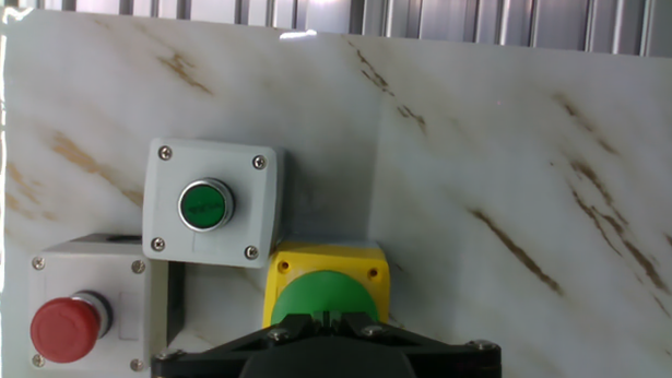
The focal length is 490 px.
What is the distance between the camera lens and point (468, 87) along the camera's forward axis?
343 mm

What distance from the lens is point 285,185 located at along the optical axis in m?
0.348

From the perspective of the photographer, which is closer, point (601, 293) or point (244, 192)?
point (244, 192)

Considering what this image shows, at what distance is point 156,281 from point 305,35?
188 millimetres

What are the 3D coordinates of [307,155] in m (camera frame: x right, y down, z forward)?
(-0.020, -0.023, 0.346)

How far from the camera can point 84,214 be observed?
349mm

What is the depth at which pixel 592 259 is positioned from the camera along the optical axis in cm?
35.3

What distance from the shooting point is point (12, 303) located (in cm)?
35.4

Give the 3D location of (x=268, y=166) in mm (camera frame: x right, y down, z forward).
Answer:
(-38, -13, 277)

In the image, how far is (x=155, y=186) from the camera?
10.85 inches

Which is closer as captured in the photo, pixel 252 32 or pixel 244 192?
pixel 244 192

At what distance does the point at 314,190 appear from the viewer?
13.72 inches

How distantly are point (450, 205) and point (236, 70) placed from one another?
0.583ft

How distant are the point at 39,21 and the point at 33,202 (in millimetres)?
125

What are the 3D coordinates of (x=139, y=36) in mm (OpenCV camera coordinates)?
(-135, -105, 340)

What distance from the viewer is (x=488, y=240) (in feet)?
1.154

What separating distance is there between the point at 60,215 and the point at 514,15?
34.6cm

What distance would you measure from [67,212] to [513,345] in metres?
0.331

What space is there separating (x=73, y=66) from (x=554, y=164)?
0.341 metres

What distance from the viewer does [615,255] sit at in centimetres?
35.3
